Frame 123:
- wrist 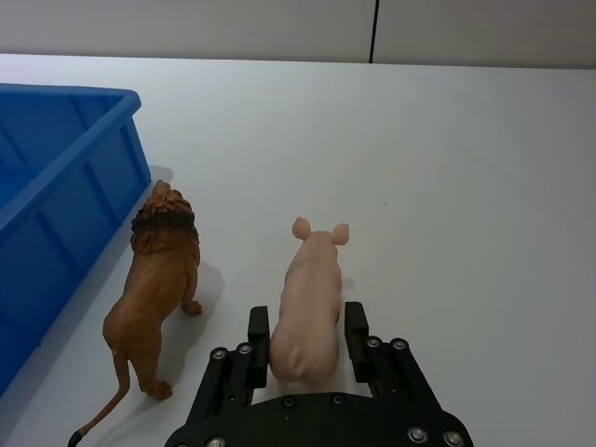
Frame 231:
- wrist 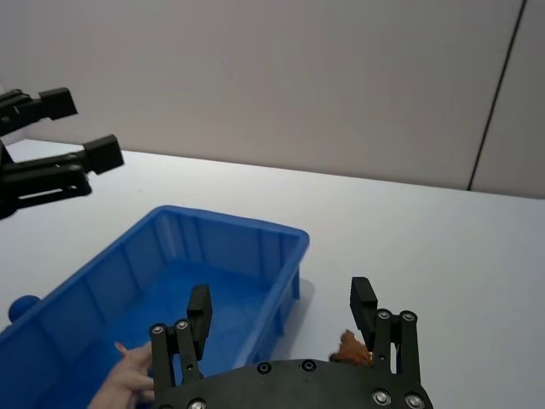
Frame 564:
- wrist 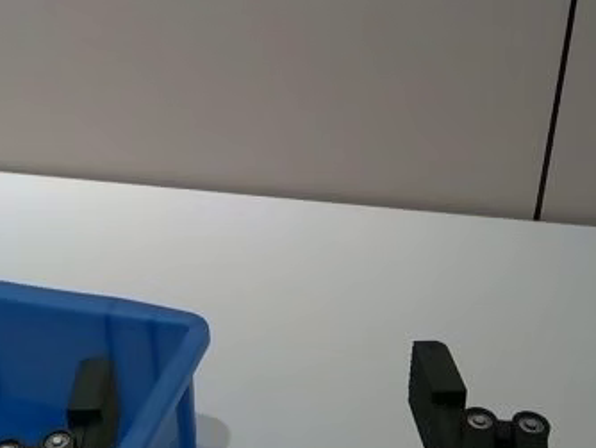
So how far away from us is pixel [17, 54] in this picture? 58.3 cm
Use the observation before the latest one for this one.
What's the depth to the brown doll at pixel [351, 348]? 22.0 cm
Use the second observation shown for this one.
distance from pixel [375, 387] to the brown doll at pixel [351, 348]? 13.2 cm
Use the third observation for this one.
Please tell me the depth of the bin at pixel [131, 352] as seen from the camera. 34.3 cm
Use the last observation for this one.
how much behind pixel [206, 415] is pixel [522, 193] 17.8 cm
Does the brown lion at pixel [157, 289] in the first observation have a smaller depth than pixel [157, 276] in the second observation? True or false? true
